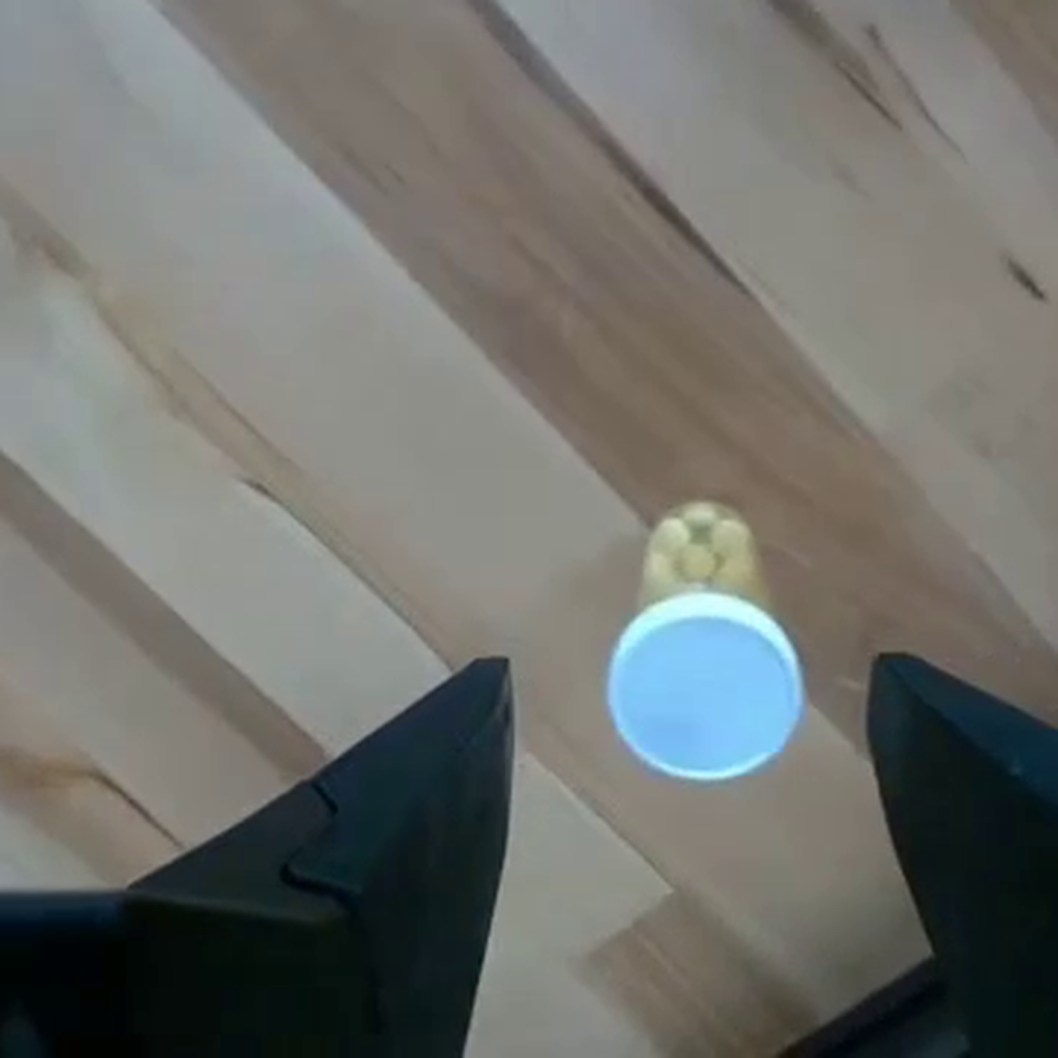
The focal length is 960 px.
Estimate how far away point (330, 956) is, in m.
0.054
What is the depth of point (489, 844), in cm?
9.0
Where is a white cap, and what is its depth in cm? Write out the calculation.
Position in the image: (703, 662)
Endpoints: (609, 686), (800, 686)
Span in pixels = 800 − 609 = 191 px
True span ≈ 2.6 cm
Distance from the camera = focal length × true span ÷ span in pixels = 960 × 2.6 ÷ 191 = 13.1 cm
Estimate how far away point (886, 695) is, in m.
0.102
